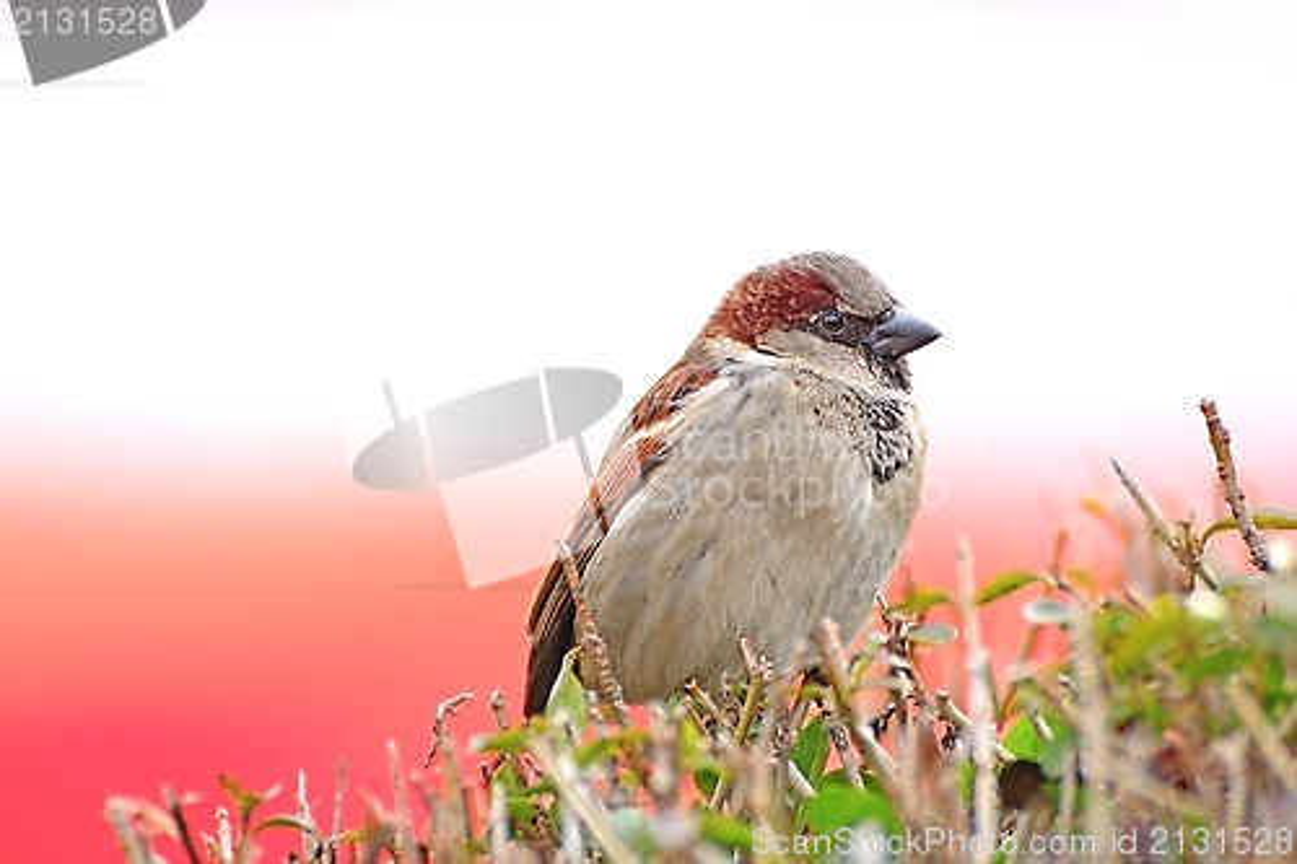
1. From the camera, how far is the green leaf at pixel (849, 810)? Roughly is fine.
Looks like 18 inches.
